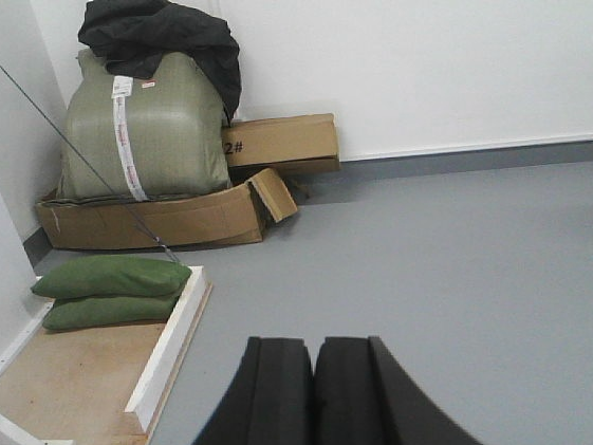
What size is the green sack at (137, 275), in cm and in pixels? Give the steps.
Real span: about 45.5 cm
Endpoints: (41, 278), (189, 274)
Span in the image = sqrt((189 - 41)^2 + (278 - 274)^2) = 148 px
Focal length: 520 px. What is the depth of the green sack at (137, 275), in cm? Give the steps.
Distance = focal length * real span / span in the image = 520 * 45.5 / 148 = 159.9 cm
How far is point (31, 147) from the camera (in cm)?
219.9
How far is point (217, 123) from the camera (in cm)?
205.6
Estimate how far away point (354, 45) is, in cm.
224.0
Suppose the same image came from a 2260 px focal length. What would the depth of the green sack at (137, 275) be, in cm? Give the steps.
Distance = focal length * real span / span in the image = 2260 * 45.5 / 148 = 694.8 cm
